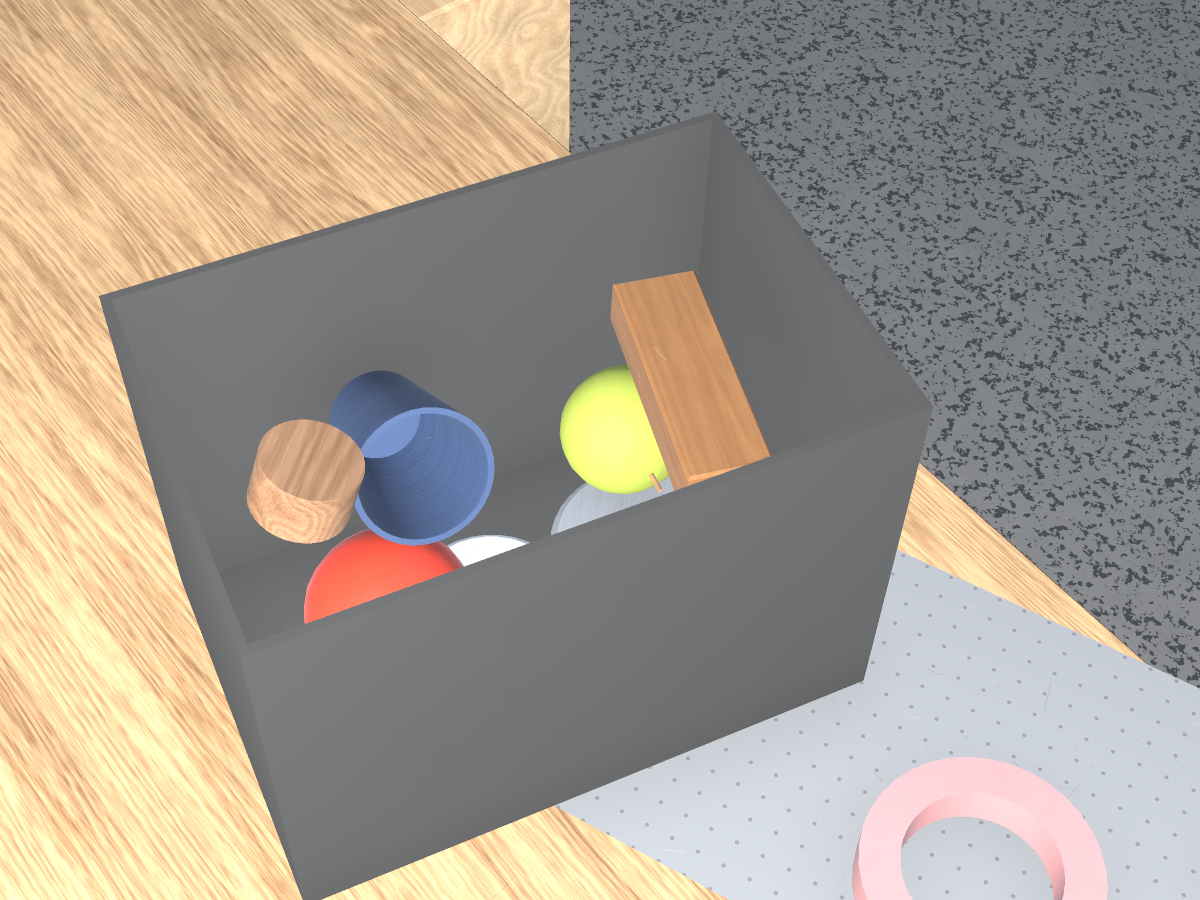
Between the cup at [413, 459] and the cylinder at [305, 481], how far is it? (in cm) Tell me briefly. -> Around 12.0 cm, point to point.
Given pixel [537, 503] and the block at [685, 378], return the one closer to the camera. Tell me briefly. -> Going with the block at [685, 378].
What distance separates pixel [612, 375] from the block at [685, 378]? (in cm) Tell me briefly. -> Roughly 5.0 cm in a straight line.
Give me the direct distance from pixel [537, 503] to pixel [4, 221]. (in cm) Tell me briefly. -> ~39.7 cm
Is the separation between pixel [4, 221] and the camera under 75 cm? Reply YES or NO. -> NO
depth of the cup at [413, 459]
(in cm) Answer in a sentence. -> That's 89.4 cm.
